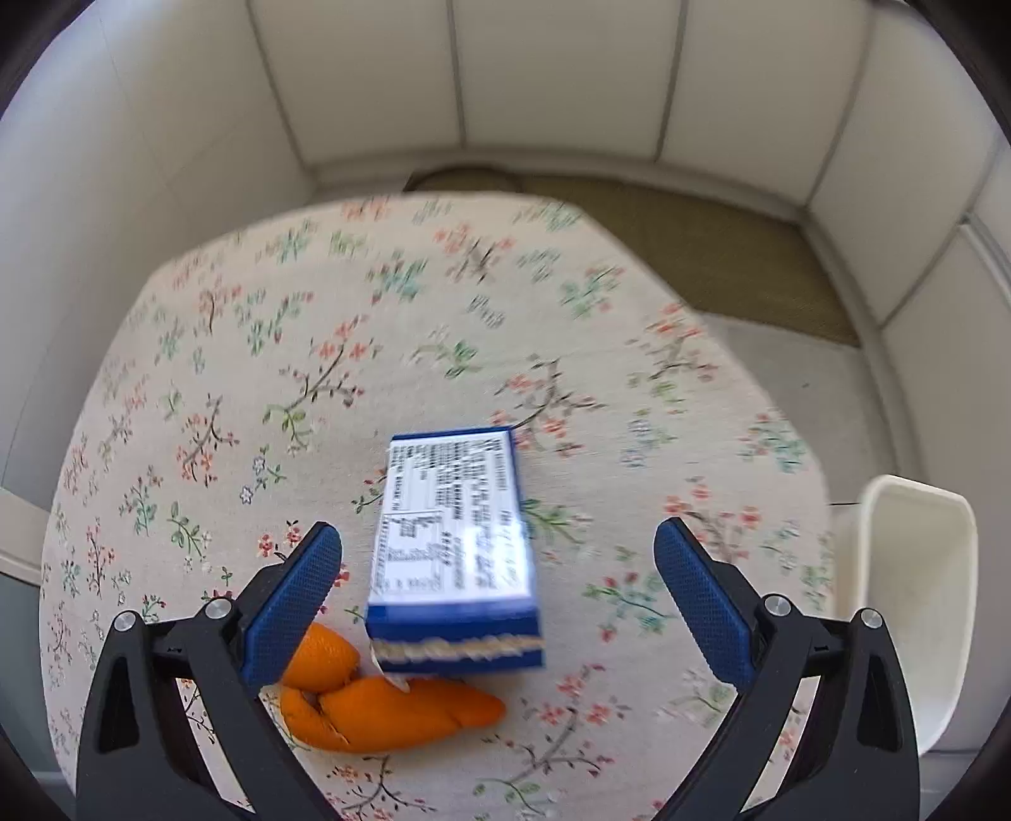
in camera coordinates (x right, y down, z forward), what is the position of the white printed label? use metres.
(-0.017, 0.043, 0.133)

